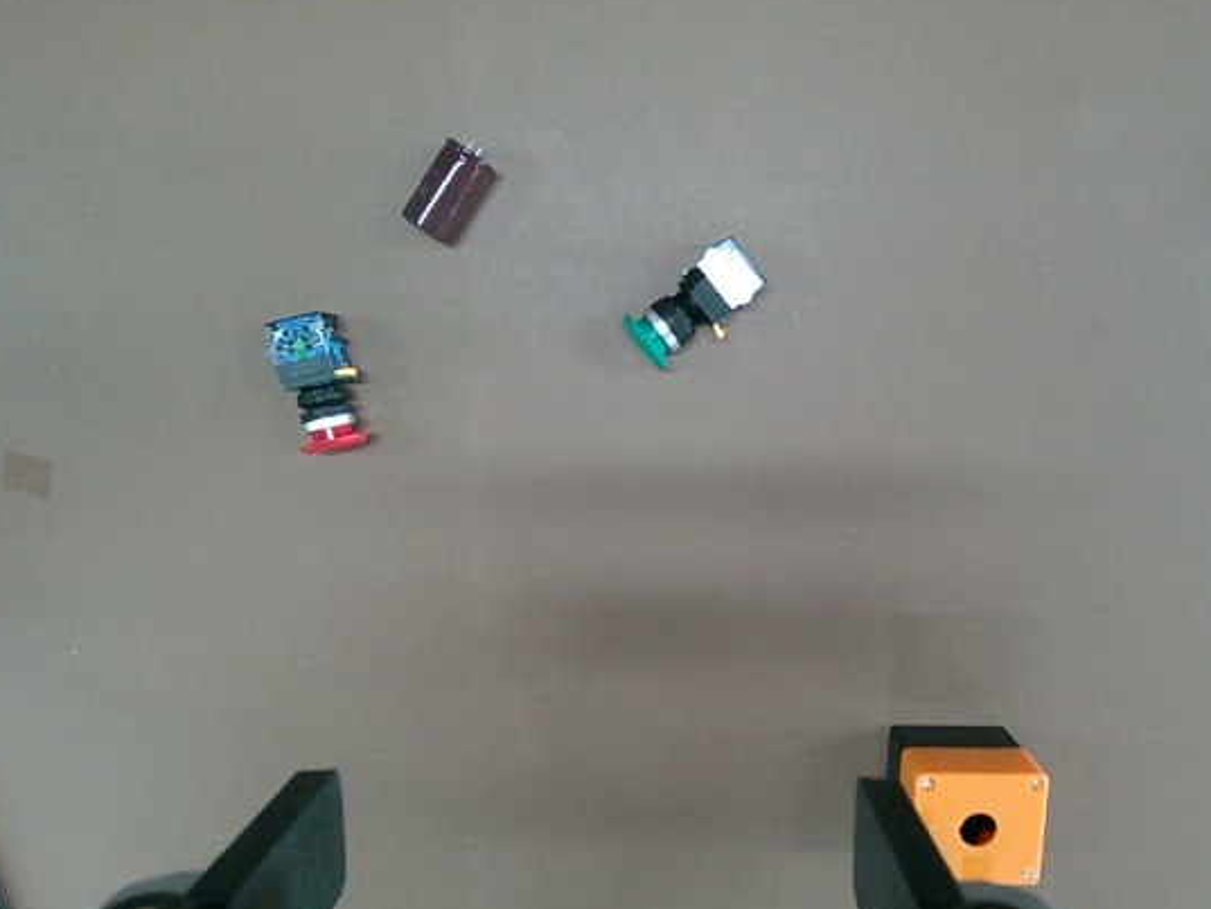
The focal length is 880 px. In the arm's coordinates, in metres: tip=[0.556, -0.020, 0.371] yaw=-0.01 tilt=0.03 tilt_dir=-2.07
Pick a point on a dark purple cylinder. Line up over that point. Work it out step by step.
Dark purple cylinder: at (456, 181)
Spot straight below the gripper: (648, 489)
Error right in the picture: about -0.104 m
Error up in the picture: about 0.177 m
Picture right, in the arm's axes = (cos(yaw), sin(yaw)) = (cos(-0.01), sin(-0.01)) = (1.000, -0.010)
Picture up, in the arm's axes = (-sin(yaw), cos(yaw)) = (0.010, 1.000)
Move = error right * picture right + error up * picture up = -0.104 * (1.000, -0.010) + 0.177 * (0.010, 1.000) = (-0.102, 0.178) m
Goal = tip + move = (0.556, -0.020) + (-0.102, 0.178) = (0.454, 0.158) m
Distance to move = sqrt((-0.102)^2 + 0.178^2) = 0.205 m
Lined up before moving (within 0.02 m)? 0.205 >= 0.02, so no
